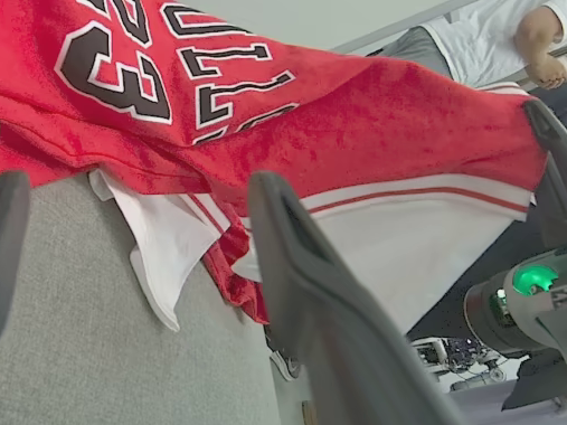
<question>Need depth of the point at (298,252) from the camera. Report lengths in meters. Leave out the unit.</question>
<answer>0.088</answer>
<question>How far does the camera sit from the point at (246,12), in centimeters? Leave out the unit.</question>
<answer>82.2</answer>
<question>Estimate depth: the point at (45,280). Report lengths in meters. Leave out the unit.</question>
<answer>0.234</answer>
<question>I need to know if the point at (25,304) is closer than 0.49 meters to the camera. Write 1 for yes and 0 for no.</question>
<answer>1</answer>
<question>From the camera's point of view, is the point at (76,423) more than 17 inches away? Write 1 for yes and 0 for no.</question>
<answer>0</answer>
